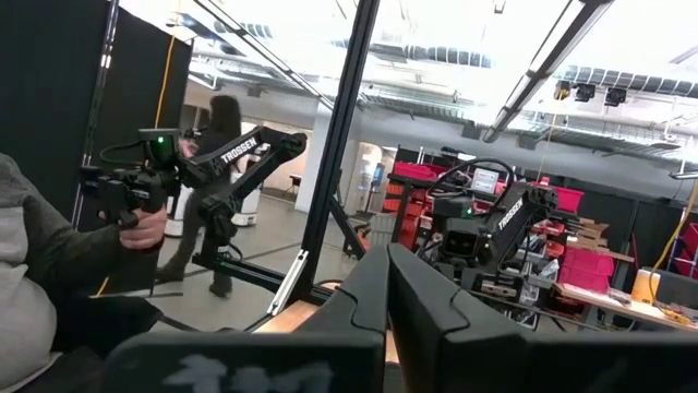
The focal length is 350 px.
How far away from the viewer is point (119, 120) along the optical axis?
192.5 centimetres

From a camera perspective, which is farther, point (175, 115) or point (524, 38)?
point (524, 38)

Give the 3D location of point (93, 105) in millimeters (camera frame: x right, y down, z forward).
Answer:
(-1330, -478, 1802)

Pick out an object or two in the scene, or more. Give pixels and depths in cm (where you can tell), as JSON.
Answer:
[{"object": "shelf bar", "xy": [332, 164], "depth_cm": 71.6}, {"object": "person", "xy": [32, 251]}]

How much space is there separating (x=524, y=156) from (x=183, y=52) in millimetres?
3905

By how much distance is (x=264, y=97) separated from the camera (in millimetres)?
4851

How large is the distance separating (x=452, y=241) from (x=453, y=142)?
167.41 inches

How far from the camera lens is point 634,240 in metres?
3.637

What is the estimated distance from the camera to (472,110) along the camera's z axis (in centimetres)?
447.8

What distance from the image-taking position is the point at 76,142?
1.774 m

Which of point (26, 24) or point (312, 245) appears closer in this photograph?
point (312, 245)

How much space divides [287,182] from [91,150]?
3.013 metres

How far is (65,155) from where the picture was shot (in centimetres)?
174.5

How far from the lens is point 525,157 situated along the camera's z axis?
437.4cm

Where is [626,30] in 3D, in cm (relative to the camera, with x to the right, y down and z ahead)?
(230.1, -139.9, 290.8)

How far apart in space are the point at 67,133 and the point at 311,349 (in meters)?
2.229

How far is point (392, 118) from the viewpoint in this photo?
15.314 feet

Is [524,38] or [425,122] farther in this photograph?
[425,122]
